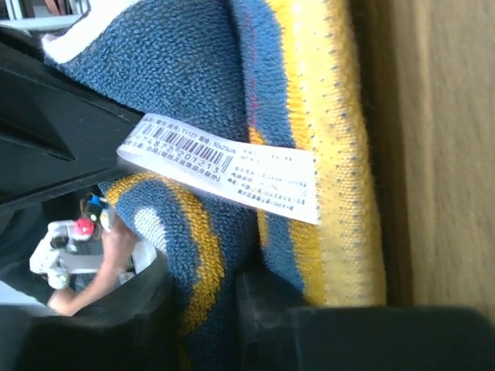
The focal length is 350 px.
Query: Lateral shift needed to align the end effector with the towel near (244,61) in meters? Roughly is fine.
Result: It's 0.01 m right.
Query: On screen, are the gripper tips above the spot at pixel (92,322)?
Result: Yes.
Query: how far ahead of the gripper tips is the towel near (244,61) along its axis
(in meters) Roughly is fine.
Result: About 0.01 m, forward only.
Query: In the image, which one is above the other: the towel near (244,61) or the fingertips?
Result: In the image, the towel near (244,61) is above the fingertips.
